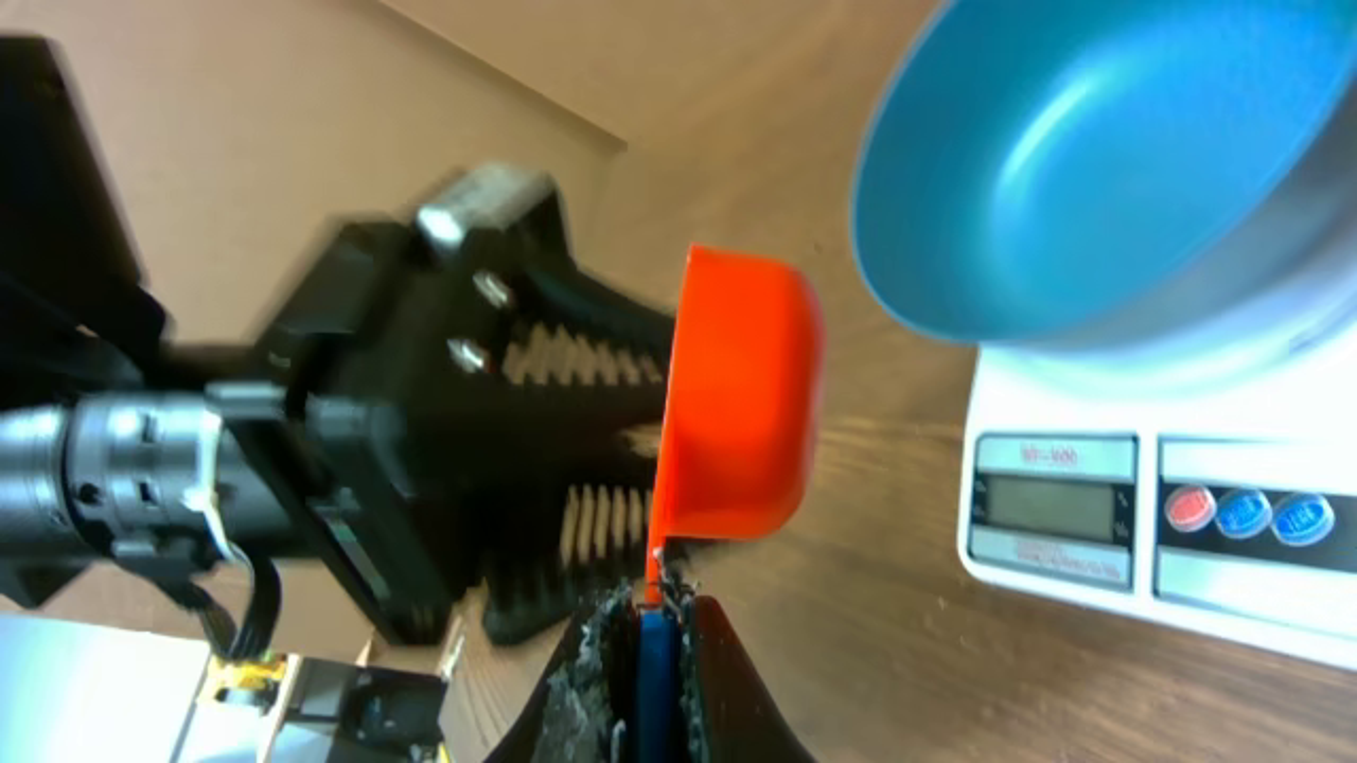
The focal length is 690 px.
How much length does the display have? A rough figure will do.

about 47 millimeters

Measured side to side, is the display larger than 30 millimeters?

no

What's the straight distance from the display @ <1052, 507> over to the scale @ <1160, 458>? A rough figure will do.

about 42 millimeters

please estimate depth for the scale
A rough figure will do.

about 236 millimeters

